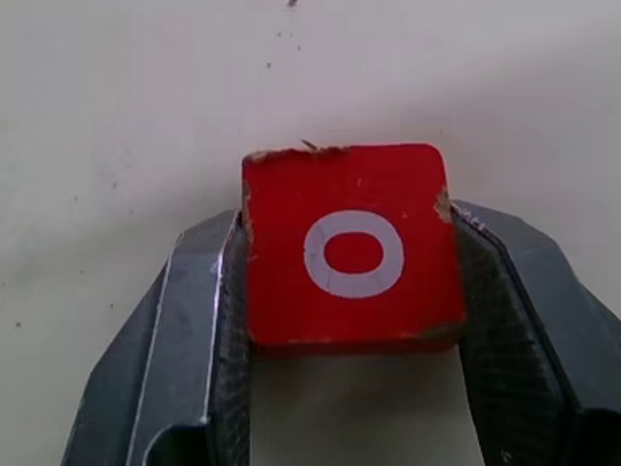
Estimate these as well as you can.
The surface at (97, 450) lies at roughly 60 mm from the camera.
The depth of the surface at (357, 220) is 95 mm.
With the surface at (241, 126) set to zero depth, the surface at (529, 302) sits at -48 mm.
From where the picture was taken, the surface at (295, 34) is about 127 mm away.
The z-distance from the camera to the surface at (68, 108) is 119 mm.
